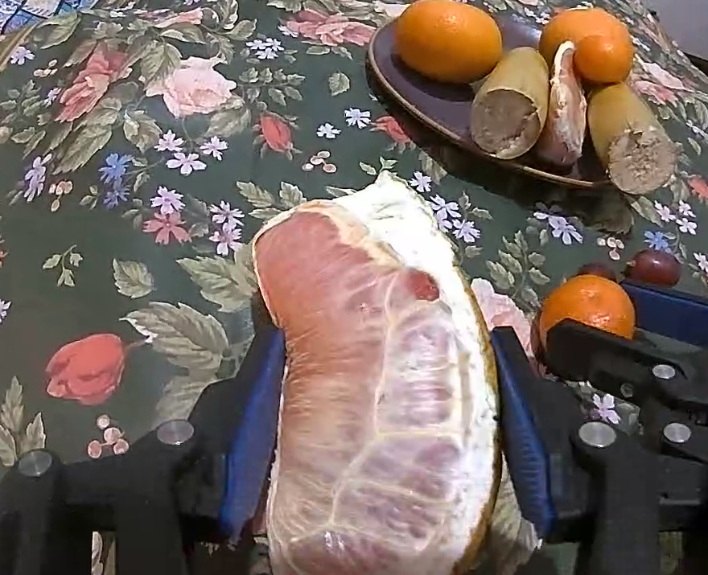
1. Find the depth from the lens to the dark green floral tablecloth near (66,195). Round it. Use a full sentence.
The distance from the camera to the dark green floral tablecloth near (66,195) comes out to 0.18 metres.
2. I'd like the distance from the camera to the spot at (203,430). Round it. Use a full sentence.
The spot at (203,430) lies at roughly 0.08 metres from the camera.
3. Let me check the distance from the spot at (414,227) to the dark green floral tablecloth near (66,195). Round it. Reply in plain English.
Straight-line distance, the spot at (414,227) to the dark green floral tablecloth near (66,195): 0.15 metres.
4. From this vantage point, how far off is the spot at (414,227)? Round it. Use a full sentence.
The spot at (414,227) has a depth from the camera of 0.13 metres.
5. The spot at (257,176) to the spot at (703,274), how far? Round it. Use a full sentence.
The spot at (257,176) and the spot at (703,274) sit about 0.23 metres from each other.
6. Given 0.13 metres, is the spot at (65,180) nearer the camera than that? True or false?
False.
